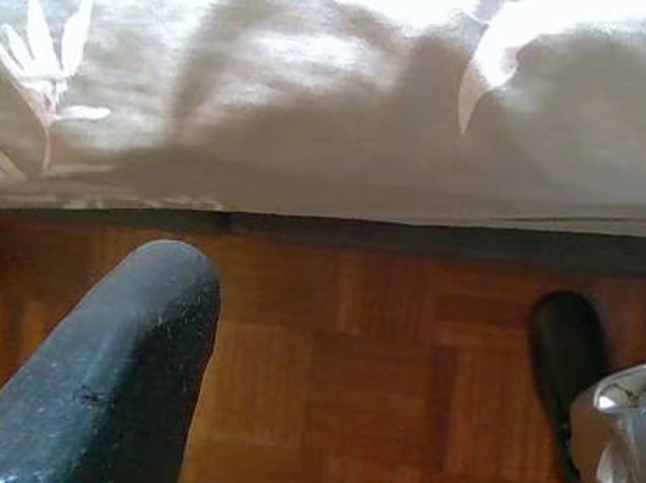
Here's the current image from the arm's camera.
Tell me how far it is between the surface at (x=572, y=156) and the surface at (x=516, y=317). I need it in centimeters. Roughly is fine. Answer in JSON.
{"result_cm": 44}
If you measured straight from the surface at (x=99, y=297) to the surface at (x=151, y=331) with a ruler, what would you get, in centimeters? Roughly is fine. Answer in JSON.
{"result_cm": 1}
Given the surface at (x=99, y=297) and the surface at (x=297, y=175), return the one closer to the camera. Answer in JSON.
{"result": "surface at (x=99, y=297)"}
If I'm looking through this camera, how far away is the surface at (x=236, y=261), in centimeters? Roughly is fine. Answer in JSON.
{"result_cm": 77}
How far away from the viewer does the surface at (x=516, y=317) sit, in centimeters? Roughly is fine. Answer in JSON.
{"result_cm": 68}
